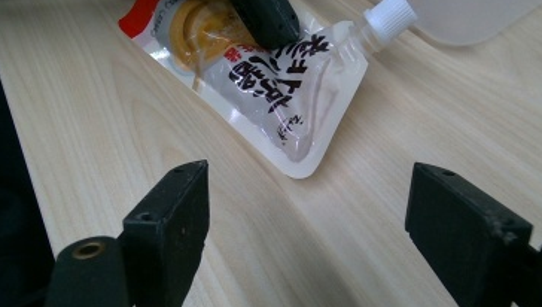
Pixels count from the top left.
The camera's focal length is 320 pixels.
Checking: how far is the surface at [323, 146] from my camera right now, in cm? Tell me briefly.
The range from the camera to the surface at [323, 146] is 15 cm.
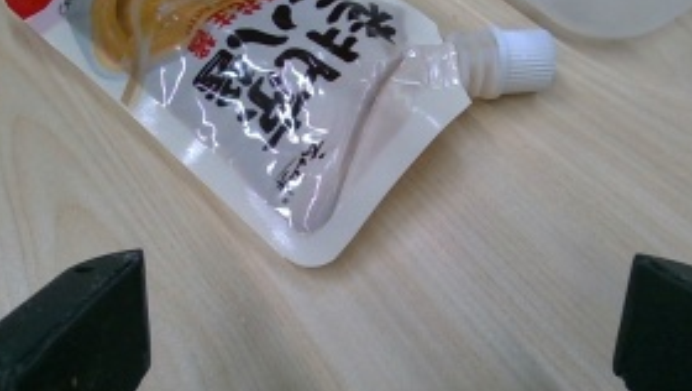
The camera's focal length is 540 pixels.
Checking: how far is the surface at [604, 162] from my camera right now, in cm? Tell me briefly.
The range from the camera to the surface at [604, 162] is 15 cm.
